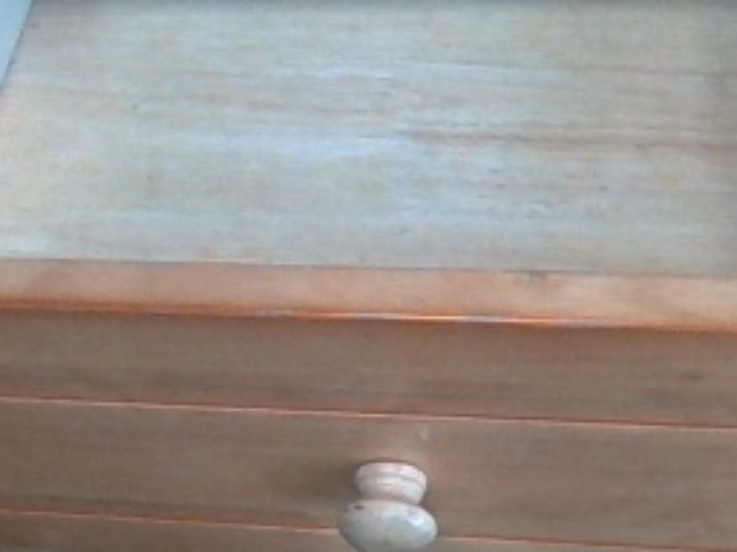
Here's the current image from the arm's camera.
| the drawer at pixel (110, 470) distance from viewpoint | 31 cm |
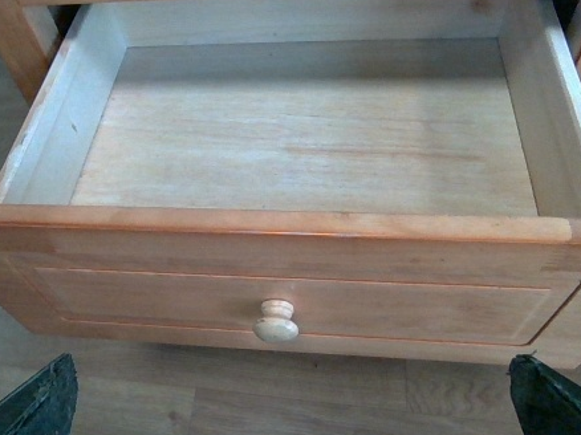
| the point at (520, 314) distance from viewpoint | 29 cm |
